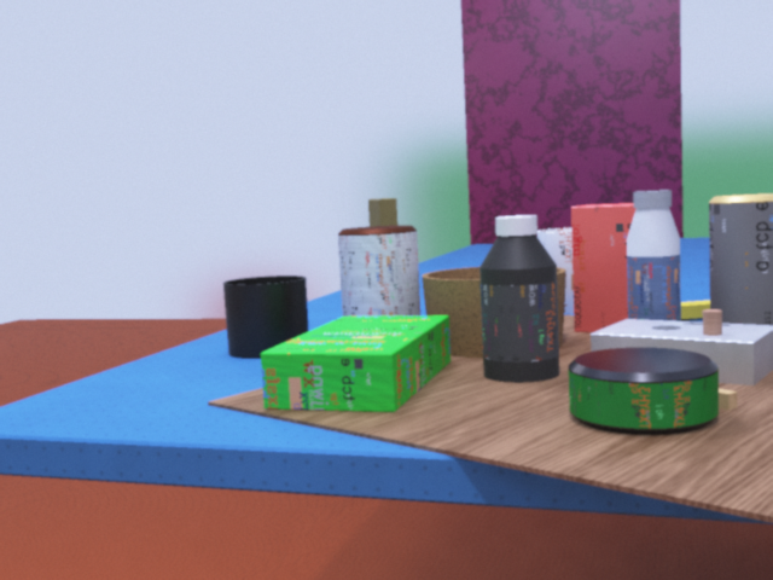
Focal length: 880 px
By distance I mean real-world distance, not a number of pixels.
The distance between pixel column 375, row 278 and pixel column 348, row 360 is 23.2 cm.
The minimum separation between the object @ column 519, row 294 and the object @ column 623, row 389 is 7.4 cm.
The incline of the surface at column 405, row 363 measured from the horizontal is 90 deg.
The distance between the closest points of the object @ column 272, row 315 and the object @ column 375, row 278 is 3.2 cm.
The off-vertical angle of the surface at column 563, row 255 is 6 deg.
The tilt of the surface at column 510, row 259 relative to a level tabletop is 57 deg.
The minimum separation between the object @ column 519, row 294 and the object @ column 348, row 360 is 3.5 cm.
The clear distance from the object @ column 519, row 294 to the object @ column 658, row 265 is 10.2 cm.
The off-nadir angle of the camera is 84 deg.
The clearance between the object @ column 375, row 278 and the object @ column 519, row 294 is 14.2 cm.
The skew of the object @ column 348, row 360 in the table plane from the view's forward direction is 17 deg.
